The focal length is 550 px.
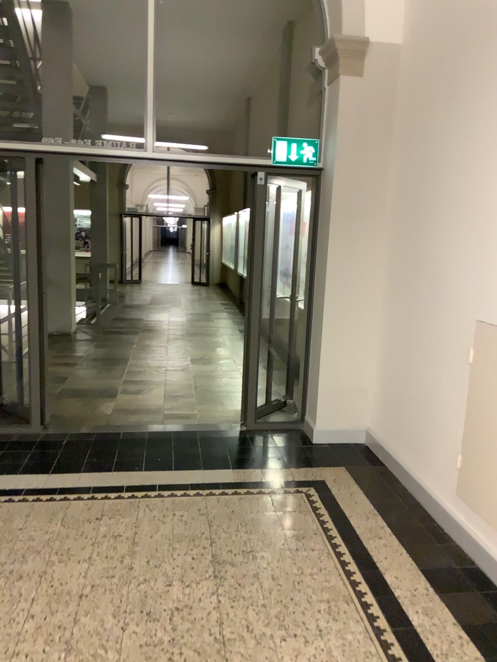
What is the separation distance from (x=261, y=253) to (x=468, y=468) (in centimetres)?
222

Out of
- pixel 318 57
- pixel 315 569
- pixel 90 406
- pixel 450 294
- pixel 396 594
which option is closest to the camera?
pixel 396 594

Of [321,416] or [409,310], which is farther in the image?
[321,416]

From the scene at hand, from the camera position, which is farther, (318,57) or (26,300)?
(26,300)

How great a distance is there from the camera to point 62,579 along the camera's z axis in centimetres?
252

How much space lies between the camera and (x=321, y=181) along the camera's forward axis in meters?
4.08

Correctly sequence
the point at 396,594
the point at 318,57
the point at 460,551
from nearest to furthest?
1. the point at 396,594
2. the point at 460,551
3. the point at 318,57

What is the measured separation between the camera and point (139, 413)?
478 centimetres

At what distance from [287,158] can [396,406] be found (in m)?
2.06

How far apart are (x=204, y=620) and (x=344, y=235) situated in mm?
2782

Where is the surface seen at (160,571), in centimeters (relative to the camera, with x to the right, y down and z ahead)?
(-41, 118, 261)

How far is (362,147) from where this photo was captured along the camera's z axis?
403 centimetres

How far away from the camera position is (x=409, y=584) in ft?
8.48

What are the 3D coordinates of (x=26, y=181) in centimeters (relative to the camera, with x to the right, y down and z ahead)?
(-180, -116, 446)

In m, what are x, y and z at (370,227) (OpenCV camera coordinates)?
(0.93, -0.73, 4.14)

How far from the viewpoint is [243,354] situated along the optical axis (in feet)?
14.9

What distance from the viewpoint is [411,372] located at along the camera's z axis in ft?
12.0

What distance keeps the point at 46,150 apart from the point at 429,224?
278cm

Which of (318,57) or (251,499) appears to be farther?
(318,57)

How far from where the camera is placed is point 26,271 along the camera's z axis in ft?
14.9

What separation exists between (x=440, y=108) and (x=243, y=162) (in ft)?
4.94

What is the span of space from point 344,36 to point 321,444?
298cm

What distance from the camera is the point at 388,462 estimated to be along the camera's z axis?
3.93m
